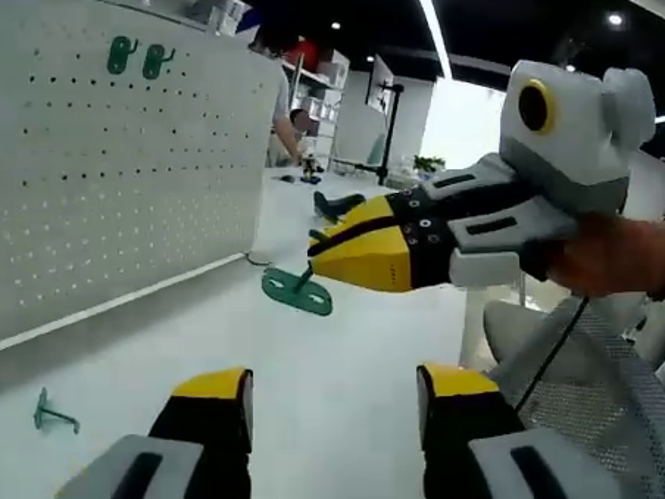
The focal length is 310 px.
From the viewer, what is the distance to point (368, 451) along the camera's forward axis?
245 mm

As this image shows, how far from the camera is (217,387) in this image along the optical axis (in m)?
0.088

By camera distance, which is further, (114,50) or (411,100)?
(411,100)

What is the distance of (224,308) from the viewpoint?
1.373ft

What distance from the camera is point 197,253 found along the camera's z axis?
47.6 centimetres

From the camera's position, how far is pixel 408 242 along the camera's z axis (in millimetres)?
133

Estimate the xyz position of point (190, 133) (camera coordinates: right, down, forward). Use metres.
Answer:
(-0.198, -0.158, 0.378)

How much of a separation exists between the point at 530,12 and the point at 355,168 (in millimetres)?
2910

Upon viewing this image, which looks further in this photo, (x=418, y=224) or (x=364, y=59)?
(x=364, y=59)

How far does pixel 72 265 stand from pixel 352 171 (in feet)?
7.093

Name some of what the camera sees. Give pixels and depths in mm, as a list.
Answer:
- white bench [293, 379]: 322 mm

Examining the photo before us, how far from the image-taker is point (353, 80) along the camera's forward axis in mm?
5321

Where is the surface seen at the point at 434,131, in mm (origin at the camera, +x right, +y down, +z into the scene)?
(1877, -2116, 5170)

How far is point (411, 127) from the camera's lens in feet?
17.444

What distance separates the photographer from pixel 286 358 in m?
0.353

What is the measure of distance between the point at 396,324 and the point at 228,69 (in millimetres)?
468

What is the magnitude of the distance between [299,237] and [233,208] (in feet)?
0.868

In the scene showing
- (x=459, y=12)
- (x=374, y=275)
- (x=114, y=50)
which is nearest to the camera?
(x=374, y=275)
